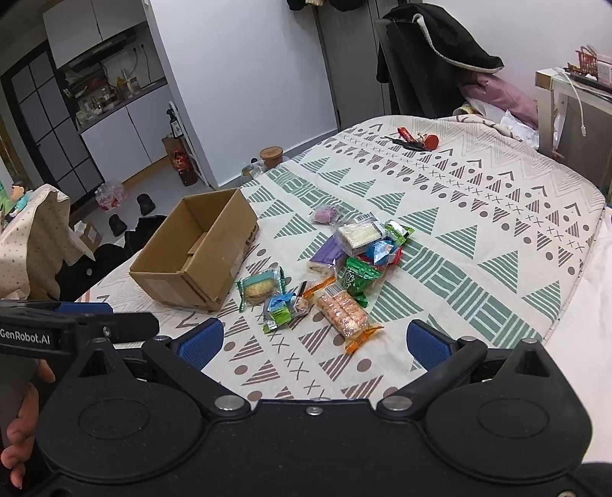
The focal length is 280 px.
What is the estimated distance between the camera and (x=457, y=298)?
1.121 ft

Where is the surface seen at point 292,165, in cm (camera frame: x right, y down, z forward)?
(-5.7, -22.7, 73.0)

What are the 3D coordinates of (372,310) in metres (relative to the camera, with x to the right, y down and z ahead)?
(0.077, 0.077, 0.362)

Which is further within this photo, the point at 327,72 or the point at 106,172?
the point at 106,172

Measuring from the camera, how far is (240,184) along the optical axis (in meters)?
1.674

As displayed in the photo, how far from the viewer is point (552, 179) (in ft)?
1.473

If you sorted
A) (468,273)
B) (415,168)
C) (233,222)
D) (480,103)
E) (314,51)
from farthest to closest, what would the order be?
(314,51) > (480,103) > (415,168) > (233,222) > (468,273)

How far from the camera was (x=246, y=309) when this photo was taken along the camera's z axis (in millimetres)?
424

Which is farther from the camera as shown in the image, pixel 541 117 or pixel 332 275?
pixel 541 117

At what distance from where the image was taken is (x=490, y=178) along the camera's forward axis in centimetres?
50.6

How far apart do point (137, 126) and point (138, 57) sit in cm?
90.0

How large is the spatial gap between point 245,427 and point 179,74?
1.619 meters

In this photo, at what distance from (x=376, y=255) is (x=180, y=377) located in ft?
1.105

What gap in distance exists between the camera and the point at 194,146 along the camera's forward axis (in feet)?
5.091

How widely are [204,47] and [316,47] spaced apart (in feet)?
2.360

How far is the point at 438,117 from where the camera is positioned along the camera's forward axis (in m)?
0.735

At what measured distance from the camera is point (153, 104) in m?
2.065

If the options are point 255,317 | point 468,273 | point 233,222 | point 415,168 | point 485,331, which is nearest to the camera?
point 485,331

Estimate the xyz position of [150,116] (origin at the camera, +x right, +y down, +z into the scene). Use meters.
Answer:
(-1.508, -1.245, 2.106)

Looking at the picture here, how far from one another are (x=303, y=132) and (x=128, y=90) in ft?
5.831

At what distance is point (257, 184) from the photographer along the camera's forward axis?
2.299ft

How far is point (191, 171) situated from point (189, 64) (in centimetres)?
83.7

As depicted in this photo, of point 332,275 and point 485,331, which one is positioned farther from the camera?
point 332,275
